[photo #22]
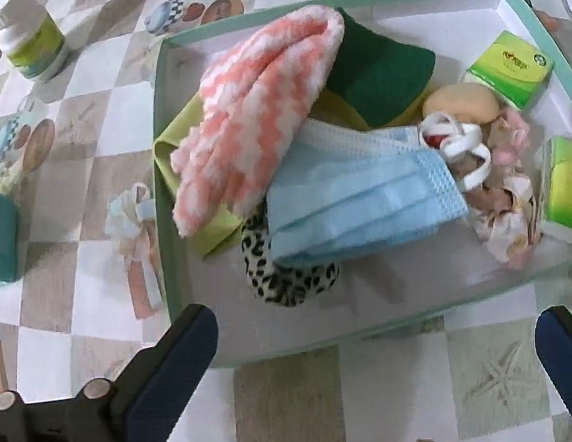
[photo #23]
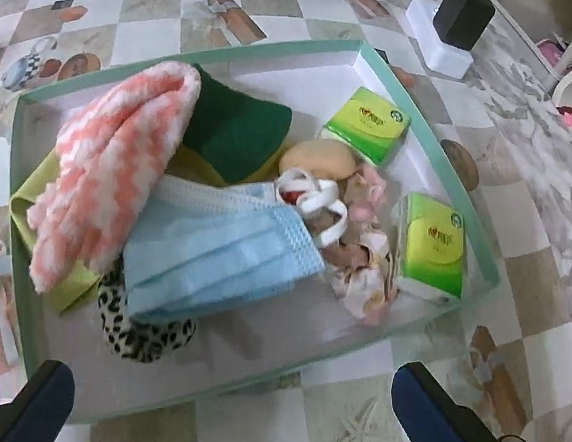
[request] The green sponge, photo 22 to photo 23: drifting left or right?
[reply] left
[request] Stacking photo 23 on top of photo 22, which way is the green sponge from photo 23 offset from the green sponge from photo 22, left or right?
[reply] left
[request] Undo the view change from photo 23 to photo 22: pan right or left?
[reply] right
